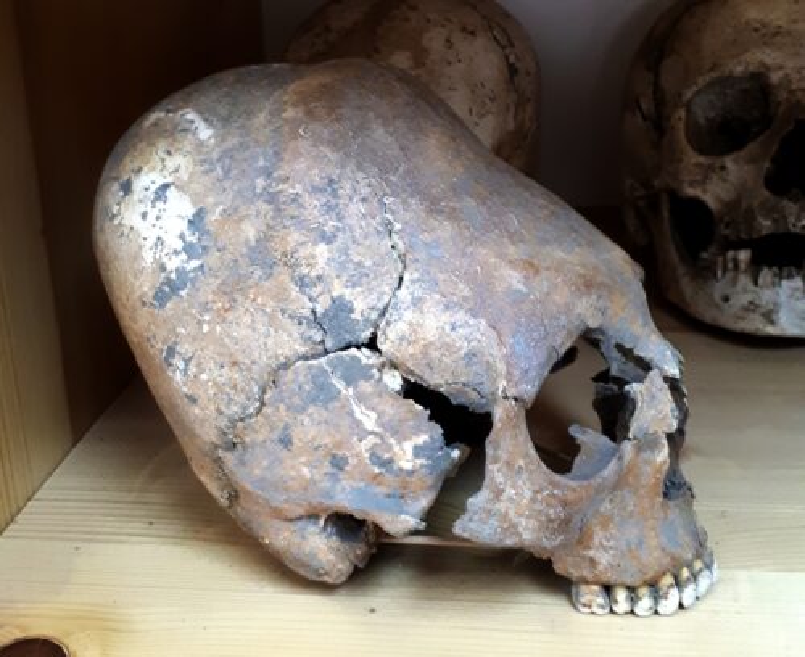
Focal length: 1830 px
Width across the deformed elongated skull at <375, 311>, please. Measure in metres. Just the number.
=> 0.137
How far does the deformed elongated skull at <375, 311> extend at its longest, in metres? Just the number.
=> 0.223
From the camera, how far is the deformed elongated skull at <375, 311>, in metres? Just the number.
=> 0.546
Estimate the distance from the camera to the upper tooth row at <649, 593>. Measure in metres. Just the number.
=> 0.571
